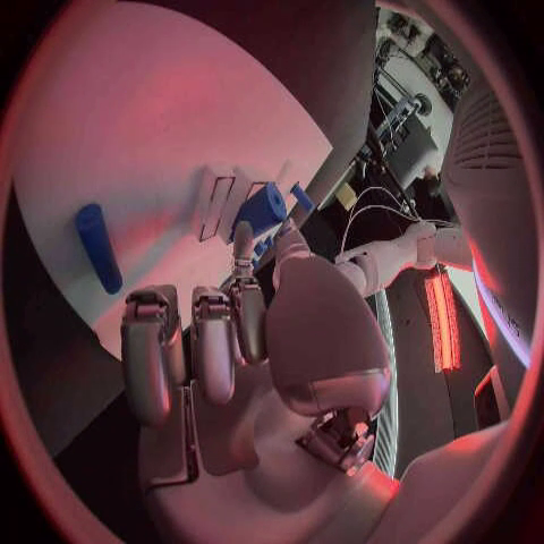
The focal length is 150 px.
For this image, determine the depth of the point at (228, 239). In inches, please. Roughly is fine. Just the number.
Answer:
6
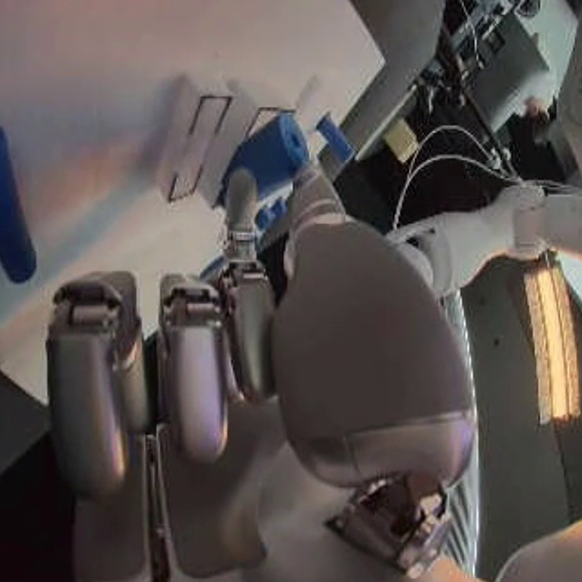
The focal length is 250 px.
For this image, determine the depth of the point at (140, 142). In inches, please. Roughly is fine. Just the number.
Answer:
3
